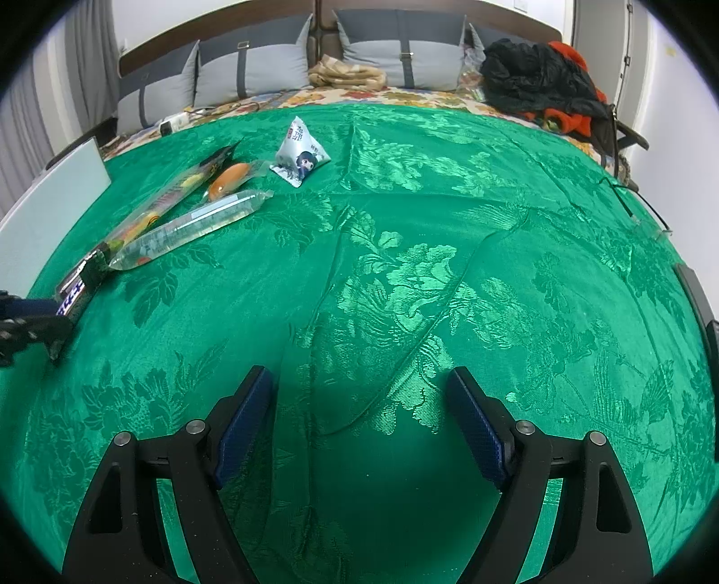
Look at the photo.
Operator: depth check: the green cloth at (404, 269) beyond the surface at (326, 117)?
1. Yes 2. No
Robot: 2.
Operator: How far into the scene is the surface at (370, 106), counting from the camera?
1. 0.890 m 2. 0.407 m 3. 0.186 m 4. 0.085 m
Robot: 2.
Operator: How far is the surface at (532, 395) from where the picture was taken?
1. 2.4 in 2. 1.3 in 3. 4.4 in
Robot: 3.
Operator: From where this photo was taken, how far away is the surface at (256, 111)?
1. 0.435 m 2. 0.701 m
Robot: 2.
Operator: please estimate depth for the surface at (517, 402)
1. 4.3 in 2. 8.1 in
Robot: 1.
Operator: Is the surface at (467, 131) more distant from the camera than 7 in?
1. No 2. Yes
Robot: 2.
